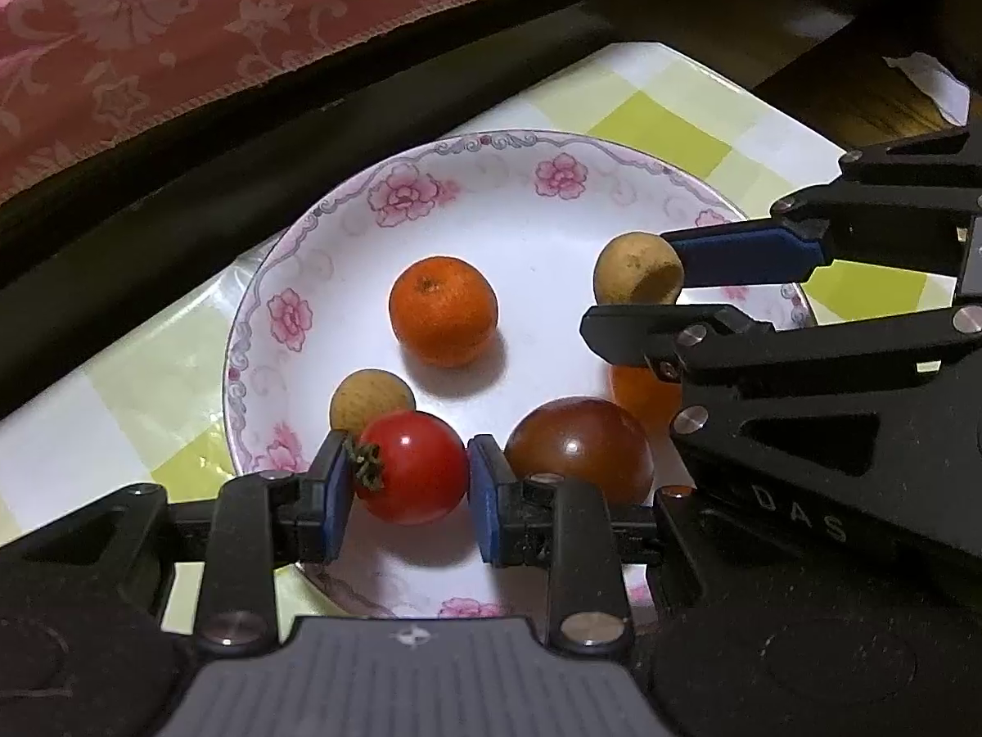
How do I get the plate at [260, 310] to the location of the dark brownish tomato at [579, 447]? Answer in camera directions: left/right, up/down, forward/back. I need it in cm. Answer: right by 8.8cm, down by 3.2cm, back by 5.1cm
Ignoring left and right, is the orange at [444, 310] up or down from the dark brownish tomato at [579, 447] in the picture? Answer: up
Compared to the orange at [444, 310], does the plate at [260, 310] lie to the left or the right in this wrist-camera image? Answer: left
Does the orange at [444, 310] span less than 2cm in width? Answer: no
